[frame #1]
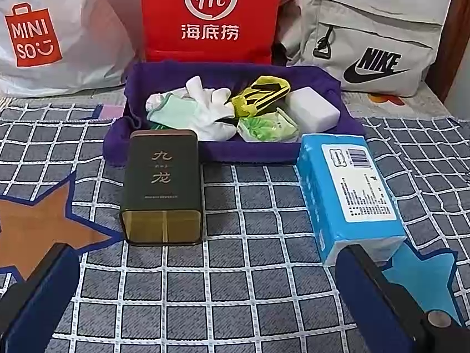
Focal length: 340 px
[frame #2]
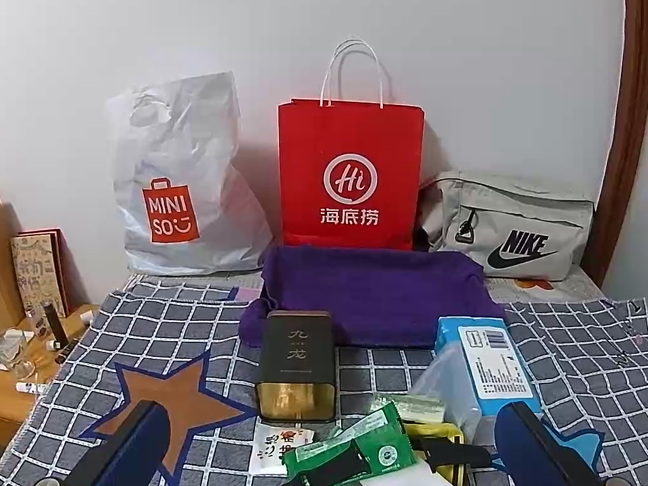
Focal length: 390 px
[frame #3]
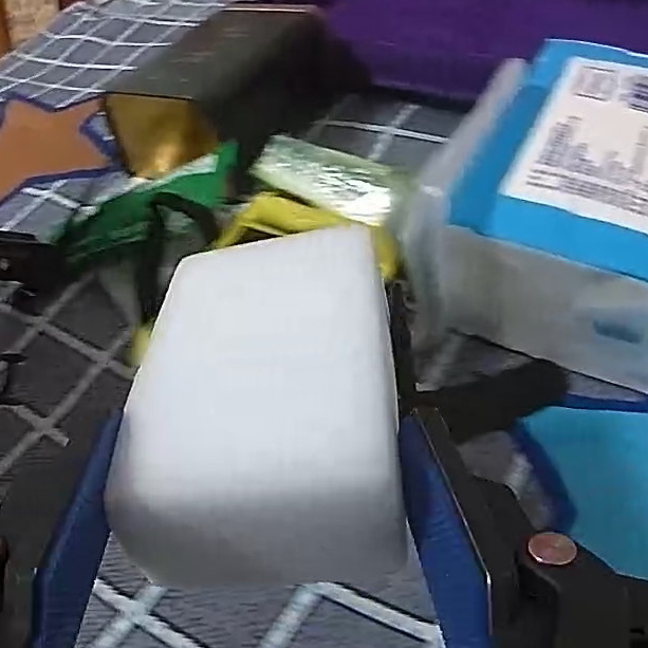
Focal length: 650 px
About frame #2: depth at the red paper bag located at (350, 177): 0.599 m
